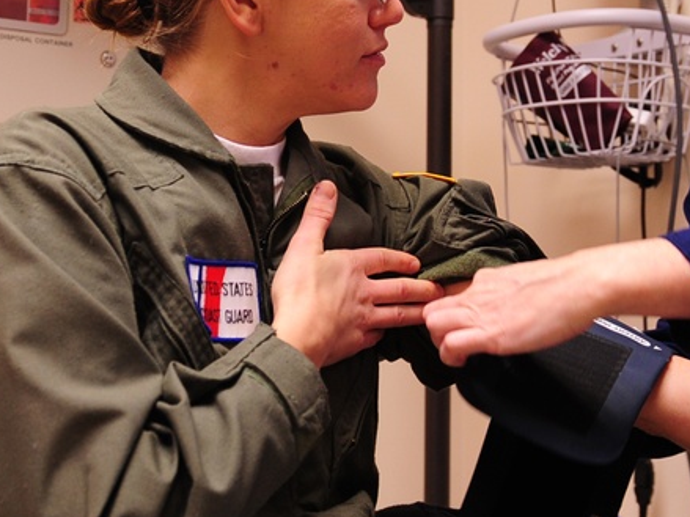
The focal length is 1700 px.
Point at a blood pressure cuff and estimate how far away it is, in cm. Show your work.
Location: (572, 392)
Edge pixels: (469, 401), (659, 379)
Size in pixels = √((659 - 469)² + (401 - 379)²) = 191 px
Actual size ≈ 16.5 cm
Depth = focal length × actual size / size in pixels = 1700 × 16.5 / 191 = 146.9 cm
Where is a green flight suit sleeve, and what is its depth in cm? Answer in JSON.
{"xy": [88, 409], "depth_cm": 129.3}
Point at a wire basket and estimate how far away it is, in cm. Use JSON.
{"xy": [596, 87], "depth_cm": 216.8}
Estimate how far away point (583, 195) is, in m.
2.546
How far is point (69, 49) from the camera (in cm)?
216.7
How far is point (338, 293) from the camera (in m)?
1.445
